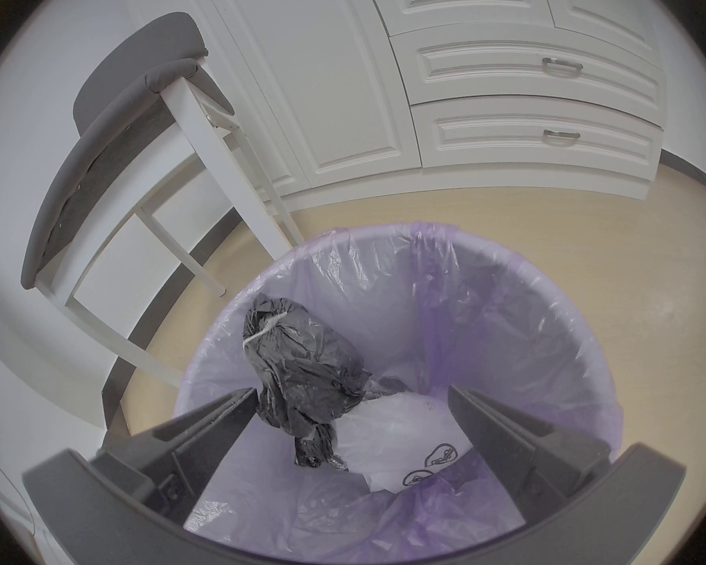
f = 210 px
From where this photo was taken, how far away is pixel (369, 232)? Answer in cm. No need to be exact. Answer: 14 cm
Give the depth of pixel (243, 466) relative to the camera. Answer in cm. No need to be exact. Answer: 10 cm
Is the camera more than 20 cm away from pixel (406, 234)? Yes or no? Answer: no
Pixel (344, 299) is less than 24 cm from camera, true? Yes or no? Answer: yes
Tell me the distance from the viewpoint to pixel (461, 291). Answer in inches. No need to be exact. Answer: 4 in
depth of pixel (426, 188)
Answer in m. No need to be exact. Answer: 0.62 m
